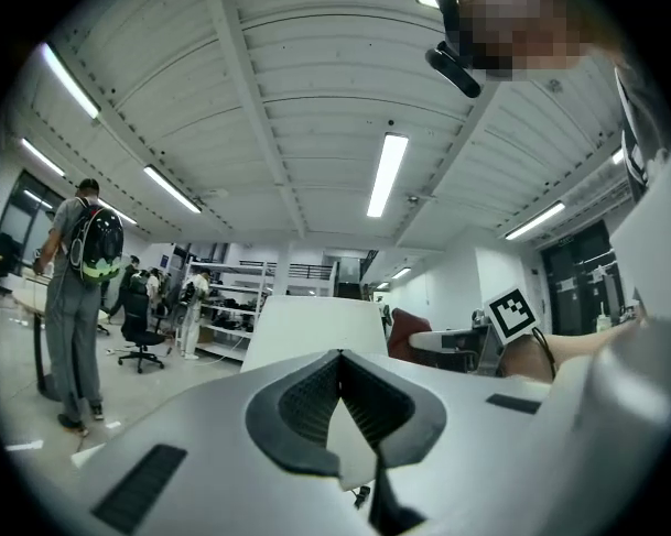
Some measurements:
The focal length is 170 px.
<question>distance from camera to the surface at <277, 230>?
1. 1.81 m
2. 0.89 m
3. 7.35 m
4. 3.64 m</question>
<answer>4</answer>
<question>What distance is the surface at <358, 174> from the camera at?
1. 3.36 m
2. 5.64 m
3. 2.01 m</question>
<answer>3</answer>
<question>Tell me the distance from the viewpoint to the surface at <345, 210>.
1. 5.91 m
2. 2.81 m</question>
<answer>2</answer>
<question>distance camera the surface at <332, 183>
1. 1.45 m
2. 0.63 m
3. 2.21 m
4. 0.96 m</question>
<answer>3</answer>
